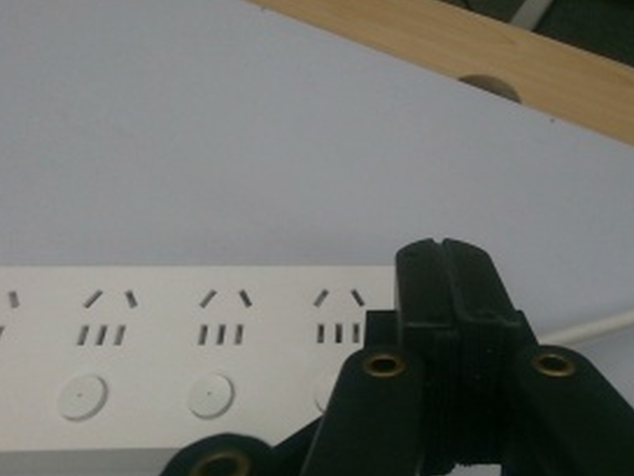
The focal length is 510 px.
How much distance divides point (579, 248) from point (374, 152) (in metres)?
0.113

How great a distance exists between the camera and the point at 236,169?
0.265m

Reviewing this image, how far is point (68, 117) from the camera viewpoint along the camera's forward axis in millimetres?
291

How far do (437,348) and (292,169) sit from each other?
19.6cm

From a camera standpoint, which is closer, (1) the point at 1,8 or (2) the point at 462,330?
(2) the point at 462,330

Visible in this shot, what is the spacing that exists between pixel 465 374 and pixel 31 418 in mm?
153

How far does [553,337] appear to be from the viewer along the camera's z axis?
0.600ft

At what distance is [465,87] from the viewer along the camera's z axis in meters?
0.286

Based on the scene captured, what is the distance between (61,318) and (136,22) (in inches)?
8.55

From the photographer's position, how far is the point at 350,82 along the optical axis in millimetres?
293

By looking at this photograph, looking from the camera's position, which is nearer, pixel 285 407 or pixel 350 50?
pixel 285 407

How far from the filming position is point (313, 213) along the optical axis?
248mm

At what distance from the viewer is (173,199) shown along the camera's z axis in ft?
0.844

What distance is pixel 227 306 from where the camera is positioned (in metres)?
0.189

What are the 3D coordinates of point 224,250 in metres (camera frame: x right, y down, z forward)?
(-0.041, 0.006, 0.240)

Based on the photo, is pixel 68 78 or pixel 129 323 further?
pixel 68 78

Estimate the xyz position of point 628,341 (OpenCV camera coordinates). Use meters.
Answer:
(0.133, 0.044, 0.200)

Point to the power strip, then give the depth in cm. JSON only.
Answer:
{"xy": [124, 348], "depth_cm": 18.3}
